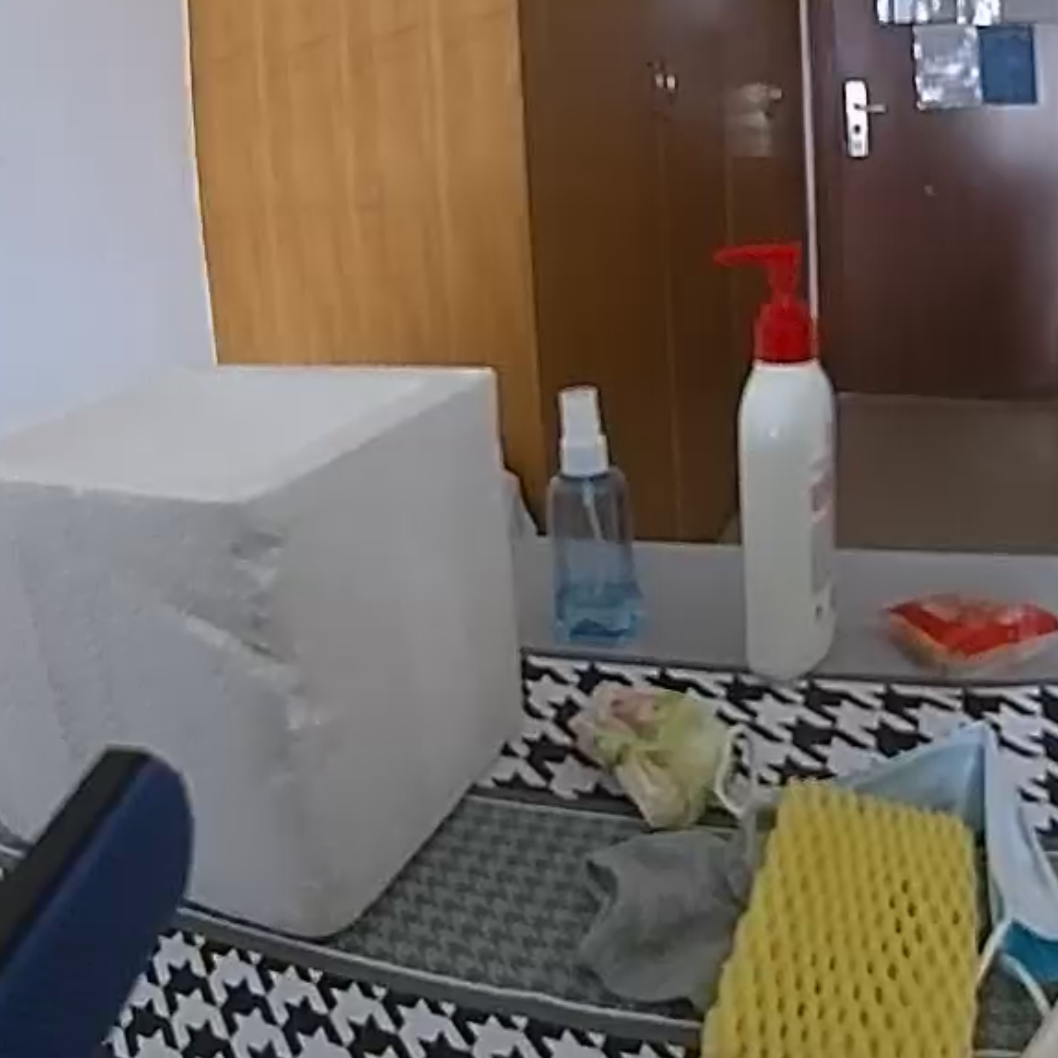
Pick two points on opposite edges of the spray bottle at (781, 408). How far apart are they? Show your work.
Physical span ≈ 19.7 cm
Endpoints: (769, 245), (801, 673)
Span in the image = √((801 - 769)² + (673 - 245)²) = 429 px
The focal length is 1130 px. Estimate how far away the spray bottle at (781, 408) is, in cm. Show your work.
Distance from the camera = focal length · physical span / span in the image = 1130 · 19.7 / 429 = 51.9 cm
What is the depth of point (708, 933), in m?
0.343
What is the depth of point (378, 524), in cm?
36.5
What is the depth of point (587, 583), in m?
0.567
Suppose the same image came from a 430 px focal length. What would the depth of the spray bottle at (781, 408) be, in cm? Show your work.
Distance from the camera = focal length · physical span / span in the image = 430 · 19.7 / 429 = 19.7 cm
